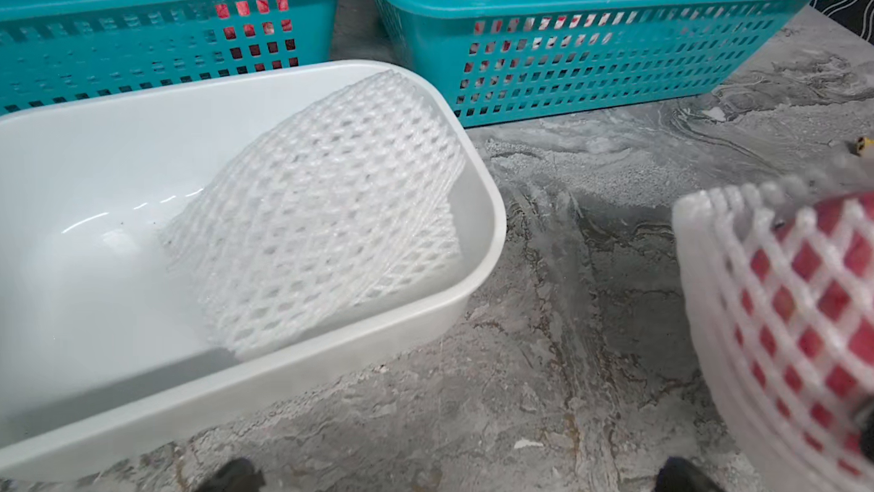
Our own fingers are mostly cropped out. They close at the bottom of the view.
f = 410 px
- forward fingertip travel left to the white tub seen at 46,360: 3.6 inches
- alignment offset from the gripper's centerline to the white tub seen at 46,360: left by 7.7 inches / down by 1.7 inches
